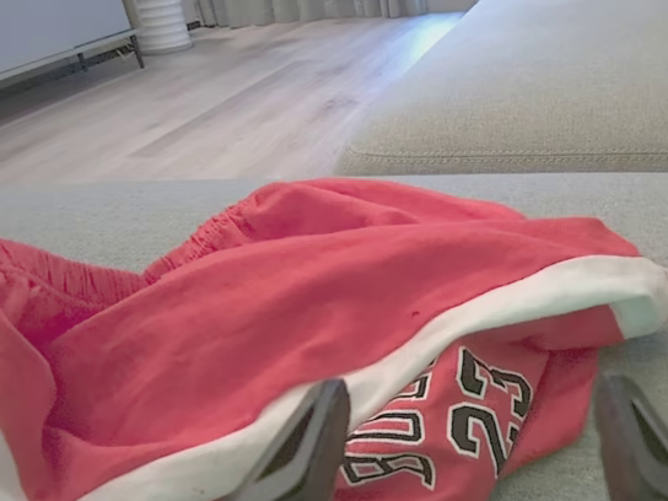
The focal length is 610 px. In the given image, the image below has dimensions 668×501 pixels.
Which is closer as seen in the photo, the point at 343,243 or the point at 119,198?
the point at 343,243

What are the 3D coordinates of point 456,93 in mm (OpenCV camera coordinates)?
(129, -164, 653)

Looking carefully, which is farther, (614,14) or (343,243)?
(614,14)

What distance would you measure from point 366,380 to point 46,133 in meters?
2.399

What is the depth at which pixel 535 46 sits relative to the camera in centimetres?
77.2

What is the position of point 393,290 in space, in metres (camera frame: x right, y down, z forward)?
(0.018, 0.012, 0.187)

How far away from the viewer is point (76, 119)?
2.443 metres

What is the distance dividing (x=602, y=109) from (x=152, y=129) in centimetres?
184.4

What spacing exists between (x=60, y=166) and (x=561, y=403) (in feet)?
6.541

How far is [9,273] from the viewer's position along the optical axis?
0.644 ft

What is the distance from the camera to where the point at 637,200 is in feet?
1.061

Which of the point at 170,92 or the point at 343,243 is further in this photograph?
the point at 170,92

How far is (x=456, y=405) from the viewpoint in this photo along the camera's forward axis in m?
0.158

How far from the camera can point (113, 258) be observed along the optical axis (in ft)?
1.140

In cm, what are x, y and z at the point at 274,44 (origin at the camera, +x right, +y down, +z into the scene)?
(-27.4, -101.9, 335.2)

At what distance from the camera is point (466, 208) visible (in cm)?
23.4

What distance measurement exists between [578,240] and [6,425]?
0.584 ft

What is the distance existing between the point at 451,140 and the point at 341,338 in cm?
44.2

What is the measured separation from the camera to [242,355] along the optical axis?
0.604ft

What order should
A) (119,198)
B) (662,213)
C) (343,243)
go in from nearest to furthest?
(343,243), (662,213), (119,198)

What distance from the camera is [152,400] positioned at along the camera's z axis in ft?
0.608

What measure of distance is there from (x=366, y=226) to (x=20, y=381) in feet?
0.369

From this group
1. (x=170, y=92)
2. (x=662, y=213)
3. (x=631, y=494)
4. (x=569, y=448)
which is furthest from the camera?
(x=170, y=92)
